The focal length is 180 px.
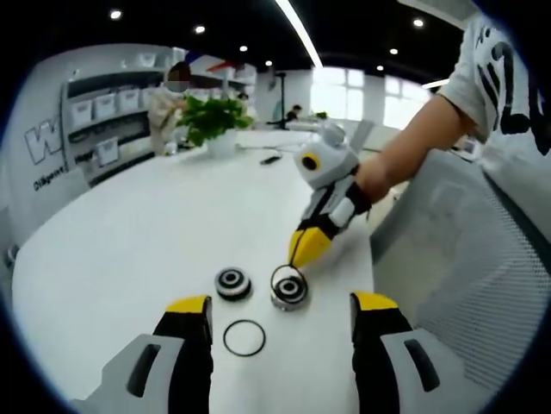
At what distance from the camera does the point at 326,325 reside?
166 millimetres

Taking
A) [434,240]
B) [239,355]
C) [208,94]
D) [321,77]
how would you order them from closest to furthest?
[239,355], [434,240], [208,94], [321,77]

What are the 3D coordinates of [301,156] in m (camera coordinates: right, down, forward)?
(0.032, -0.078, 0.245)

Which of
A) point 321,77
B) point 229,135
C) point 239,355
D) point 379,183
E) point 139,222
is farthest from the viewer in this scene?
point 321,77

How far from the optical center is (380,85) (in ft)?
11.269

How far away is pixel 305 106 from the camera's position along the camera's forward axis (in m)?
4.266

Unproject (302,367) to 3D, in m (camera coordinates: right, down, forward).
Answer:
(0.022, 0.146, 0.125)

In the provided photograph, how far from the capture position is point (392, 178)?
0.249 m

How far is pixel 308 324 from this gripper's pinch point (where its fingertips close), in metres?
0.086

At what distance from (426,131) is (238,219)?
373 mm

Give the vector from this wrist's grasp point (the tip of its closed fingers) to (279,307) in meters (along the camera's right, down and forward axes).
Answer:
(-0.003, 0.047, 0.070)

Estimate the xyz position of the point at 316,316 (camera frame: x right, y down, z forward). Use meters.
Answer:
(0.041, 0.115, 0.176)

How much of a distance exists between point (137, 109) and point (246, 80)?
120.90 inches

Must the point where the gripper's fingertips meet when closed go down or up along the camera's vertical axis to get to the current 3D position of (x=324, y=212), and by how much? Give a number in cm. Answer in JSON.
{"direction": "up", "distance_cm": 5.8}

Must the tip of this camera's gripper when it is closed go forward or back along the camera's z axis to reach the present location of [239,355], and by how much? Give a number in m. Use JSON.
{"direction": "forward", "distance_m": 0.020}

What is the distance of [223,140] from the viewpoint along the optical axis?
2.509 ft

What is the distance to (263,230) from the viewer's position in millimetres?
316

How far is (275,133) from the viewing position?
1.598 m

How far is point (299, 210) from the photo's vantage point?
0.378m

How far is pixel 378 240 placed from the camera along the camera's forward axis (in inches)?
11.48

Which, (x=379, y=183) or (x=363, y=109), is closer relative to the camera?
(x=379, y=183)

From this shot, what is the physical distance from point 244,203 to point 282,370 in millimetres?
337

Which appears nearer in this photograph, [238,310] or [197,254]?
[238,310]

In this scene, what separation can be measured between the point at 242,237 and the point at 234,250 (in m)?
0.033

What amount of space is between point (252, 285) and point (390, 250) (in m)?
0.226

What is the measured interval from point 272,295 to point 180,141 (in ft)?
3.860

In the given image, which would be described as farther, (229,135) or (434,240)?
(229,135)
